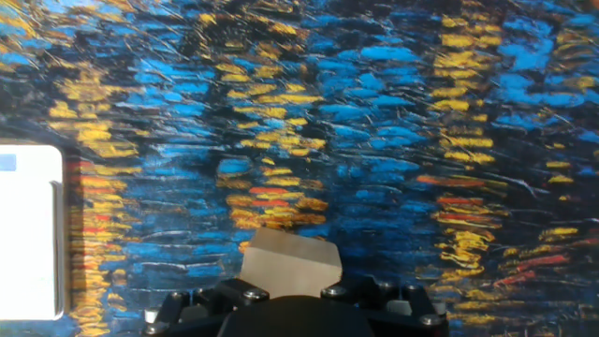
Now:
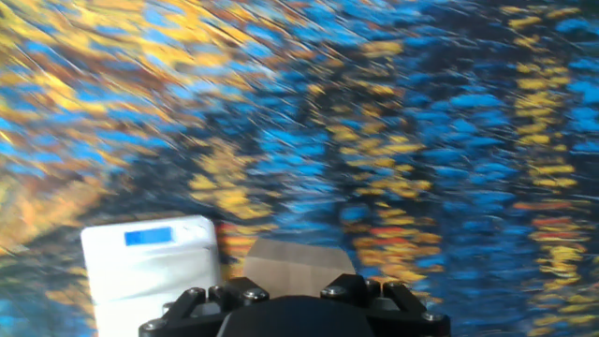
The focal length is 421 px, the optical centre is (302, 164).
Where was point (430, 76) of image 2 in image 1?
[340, 19]
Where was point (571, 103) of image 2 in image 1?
[499, 67]
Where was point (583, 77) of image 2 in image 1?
[517, 39]
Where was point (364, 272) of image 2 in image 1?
[240, 236]
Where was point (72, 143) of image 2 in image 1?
out of view
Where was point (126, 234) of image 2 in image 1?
out of view
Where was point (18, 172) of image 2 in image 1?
out of view
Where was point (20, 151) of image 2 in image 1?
out of view
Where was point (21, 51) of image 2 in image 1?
out of view
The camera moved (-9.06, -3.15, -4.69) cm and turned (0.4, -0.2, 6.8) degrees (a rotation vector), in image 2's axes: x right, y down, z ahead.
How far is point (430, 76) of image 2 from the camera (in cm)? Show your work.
In image 1: (340, 19)
Lens distortion: small
Without the rotation = (340, 19) rotated by (-0.4, 0.2, -6.8) degrees = (324, 19)
Disparity in x = 324 - 430 = -106 px
Pixels from centre = 324 - 302 = 22 px
Depth = (focal length * move right - pixels from centre * move ahead) / disparity = (421 * (-9.06) - 22 * (-4.69)) / (-106) = (-3814.26 - (-103.18)) / (-106) = -3711.08 / (-106) = 35.0 cm
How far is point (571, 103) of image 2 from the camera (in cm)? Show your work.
In image 1: (499, 67)
Lens distortion: small
Without the rotation = (499, 67) rotated by (-0.4, 0.2, -6.8) degrees = (488, 47)
Disparity in x = 488 - 571 = -83 px
Pixels from centre = 488 - 302 = 186 px
Depth = (focal length * move right - pixels from centre * move ahead) / disparity = (421 * (-9.06) - 186 * (-4.69)) / (-83) = (-3814.26 - (-872.34)) / (-83) = -2941.92 / (-83) = 35.4 cm
